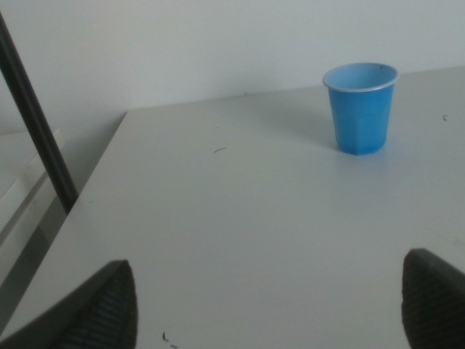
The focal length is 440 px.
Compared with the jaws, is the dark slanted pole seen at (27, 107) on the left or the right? left
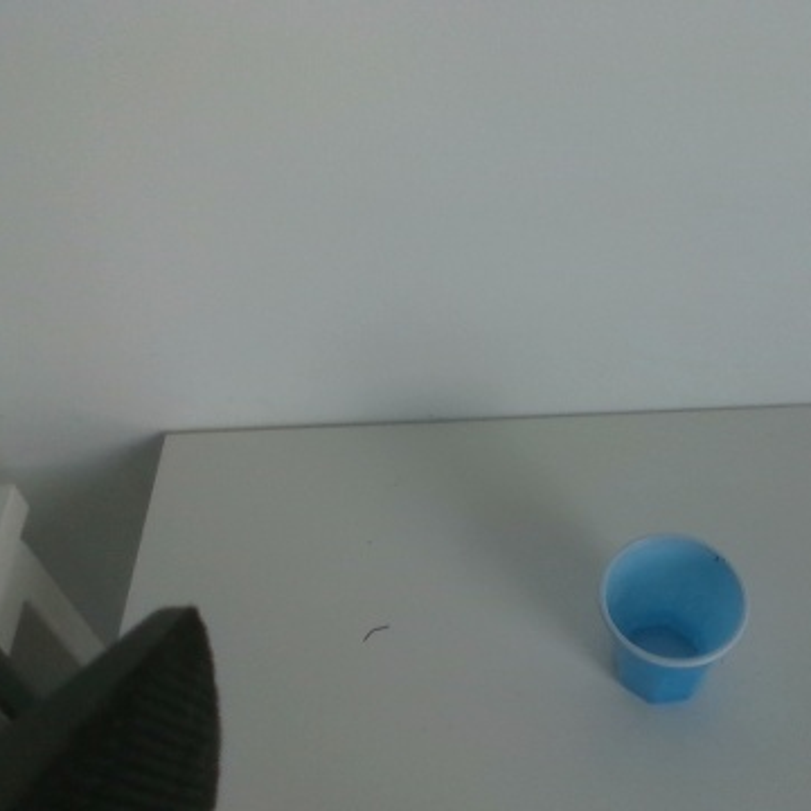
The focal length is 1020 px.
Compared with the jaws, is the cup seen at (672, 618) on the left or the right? right
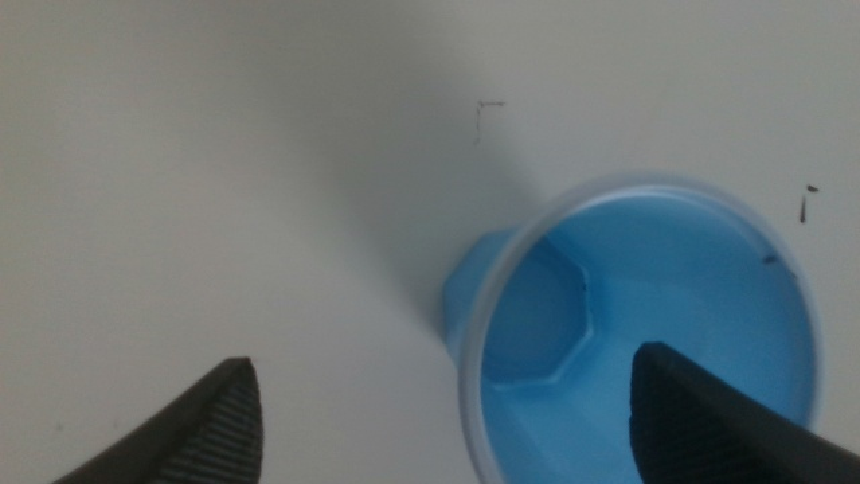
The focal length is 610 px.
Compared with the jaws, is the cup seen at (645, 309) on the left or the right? right
